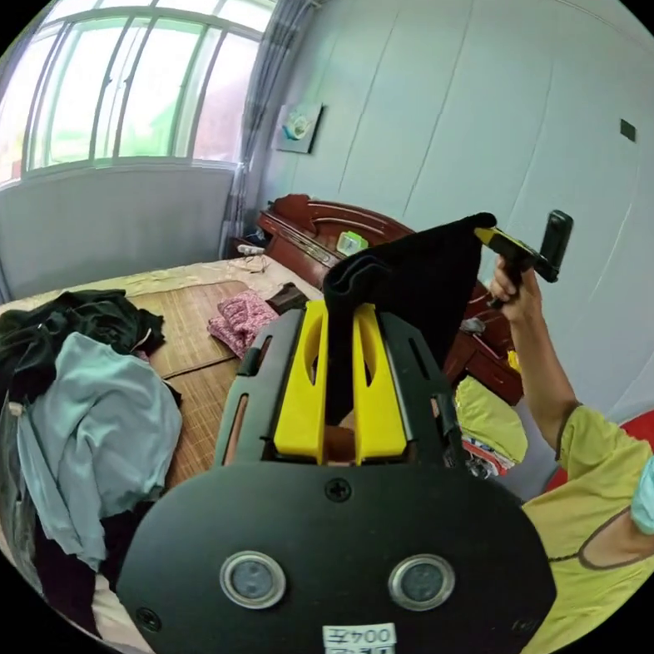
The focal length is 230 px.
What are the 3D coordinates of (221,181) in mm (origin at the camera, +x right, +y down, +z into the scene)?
(-1118, -1480, 2010)

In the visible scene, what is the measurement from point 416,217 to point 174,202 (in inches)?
85.77

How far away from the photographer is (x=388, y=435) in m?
0.066

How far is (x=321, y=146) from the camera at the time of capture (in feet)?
5.366

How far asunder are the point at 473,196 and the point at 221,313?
146.2 centimetres

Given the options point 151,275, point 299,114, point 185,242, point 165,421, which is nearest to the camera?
point 165,421

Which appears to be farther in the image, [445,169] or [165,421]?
[445,169]

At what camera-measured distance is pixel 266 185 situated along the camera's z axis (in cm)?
221.7

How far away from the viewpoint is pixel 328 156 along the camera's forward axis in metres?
1.616

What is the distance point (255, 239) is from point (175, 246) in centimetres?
86.2

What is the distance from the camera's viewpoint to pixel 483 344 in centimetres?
104.2

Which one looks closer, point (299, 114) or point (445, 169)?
point (445, 169)

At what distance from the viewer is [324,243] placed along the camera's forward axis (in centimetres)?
168.8

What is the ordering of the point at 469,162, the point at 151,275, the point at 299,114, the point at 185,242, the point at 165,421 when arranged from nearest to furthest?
the point at 165,421, the point at 469,162, the point at 151,275, the point at 299,114, the point at 185,242

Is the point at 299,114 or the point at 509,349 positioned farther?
the point at 299,114

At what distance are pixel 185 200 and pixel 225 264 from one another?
94.6 centimetres

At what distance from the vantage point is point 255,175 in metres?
2.161

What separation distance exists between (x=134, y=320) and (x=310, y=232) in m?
1.432

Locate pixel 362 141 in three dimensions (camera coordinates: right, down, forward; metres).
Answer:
(0.250, -1.362, 1.376)

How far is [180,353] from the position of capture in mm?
967

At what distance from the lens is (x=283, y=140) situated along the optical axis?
1902 mm

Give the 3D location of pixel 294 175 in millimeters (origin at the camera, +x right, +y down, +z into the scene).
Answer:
(-326, -1416, 1923)

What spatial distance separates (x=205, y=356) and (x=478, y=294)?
1423 mm
